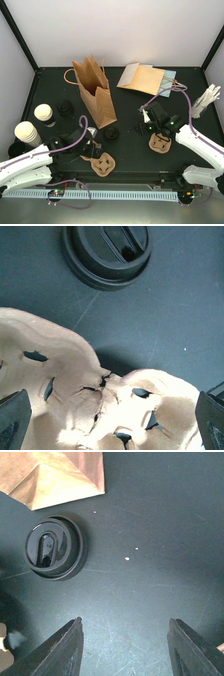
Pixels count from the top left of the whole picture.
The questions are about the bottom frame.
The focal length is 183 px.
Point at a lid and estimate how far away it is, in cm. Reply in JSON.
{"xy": [54, 547], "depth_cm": 22.6}
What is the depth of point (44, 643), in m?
0.066
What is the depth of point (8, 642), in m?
0.265
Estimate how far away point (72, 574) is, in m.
0.242
